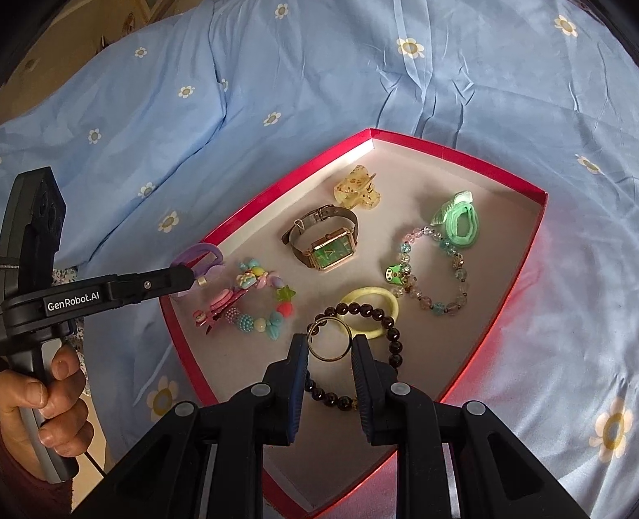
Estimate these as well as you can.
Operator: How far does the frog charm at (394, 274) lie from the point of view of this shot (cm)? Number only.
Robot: 16.5
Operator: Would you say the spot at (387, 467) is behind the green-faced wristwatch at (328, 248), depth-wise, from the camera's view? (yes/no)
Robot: No.
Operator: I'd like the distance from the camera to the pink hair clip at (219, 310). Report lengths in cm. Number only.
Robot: 16.9
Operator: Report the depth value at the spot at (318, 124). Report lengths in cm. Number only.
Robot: 41.3
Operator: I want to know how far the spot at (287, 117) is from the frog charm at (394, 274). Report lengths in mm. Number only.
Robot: 444
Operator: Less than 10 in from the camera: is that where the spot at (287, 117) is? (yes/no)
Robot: No.
